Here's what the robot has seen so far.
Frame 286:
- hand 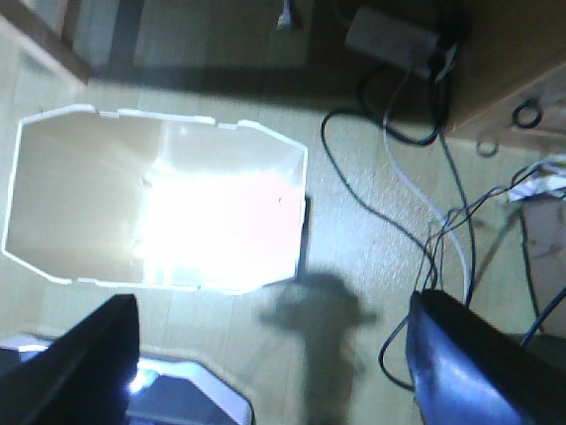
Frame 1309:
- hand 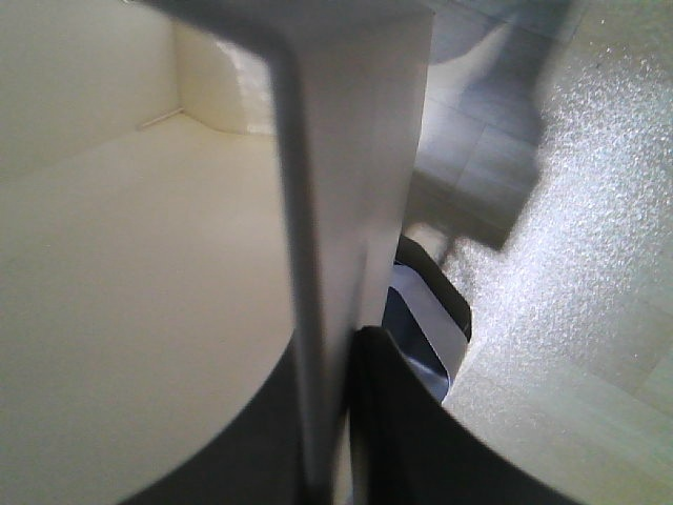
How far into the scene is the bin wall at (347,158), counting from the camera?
~9.3 cm.
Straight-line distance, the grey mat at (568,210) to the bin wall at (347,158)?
~69.3 cm.
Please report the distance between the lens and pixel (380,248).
~17.5 cm.
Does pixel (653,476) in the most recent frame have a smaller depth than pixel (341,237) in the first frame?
Yes.
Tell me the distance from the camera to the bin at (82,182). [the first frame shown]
~72.3 cm.
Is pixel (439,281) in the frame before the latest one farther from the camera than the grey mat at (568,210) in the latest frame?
Yes.
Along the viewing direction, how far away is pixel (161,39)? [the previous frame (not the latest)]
~101.1 cm.
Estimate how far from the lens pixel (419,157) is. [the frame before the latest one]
~100.1 cm.
